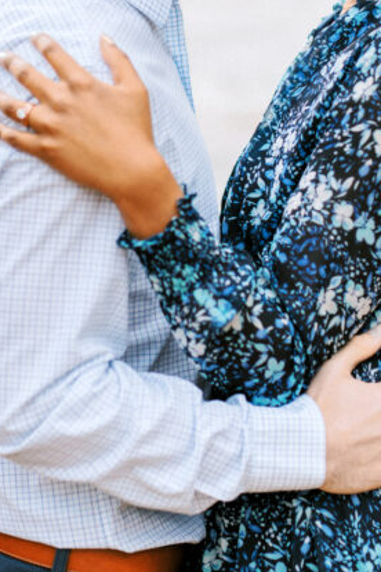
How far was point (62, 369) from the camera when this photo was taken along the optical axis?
140cm

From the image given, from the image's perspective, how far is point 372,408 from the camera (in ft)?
5.11

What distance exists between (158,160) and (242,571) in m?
0.48

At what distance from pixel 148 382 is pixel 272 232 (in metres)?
0.27

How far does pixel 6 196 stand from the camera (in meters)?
1.40

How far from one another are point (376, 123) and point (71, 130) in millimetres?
317

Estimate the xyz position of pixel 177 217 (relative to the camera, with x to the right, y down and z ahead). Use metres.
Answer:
(-0.01, -0.07, 1.41)

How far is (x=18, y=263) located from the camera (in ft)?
4.55

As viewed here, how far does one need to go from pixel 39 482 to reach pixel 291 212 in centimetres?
38

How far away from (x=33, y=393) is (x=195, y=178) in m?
0.33

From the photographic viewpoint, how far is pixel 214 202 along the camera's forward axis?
163 centimetres

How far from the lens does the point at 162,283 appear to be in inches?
56.4

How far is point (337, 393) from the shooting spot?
1540 mm

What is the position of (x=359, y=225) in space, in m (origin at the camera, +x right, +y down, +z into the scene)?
(0.17, -0.06, 1.48)

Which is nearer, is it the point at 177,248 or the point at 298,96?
the point at 177,248

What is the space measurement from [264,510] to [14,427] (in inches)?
13.2

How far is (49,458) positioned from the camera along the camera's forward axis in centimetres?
143

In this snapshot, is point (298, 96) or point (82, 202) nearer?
point (82, 202)

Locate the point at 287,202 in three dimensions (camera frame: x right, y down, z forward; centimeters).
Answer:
(10, -9, 157)

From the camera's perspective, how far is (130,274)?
4.90 ft
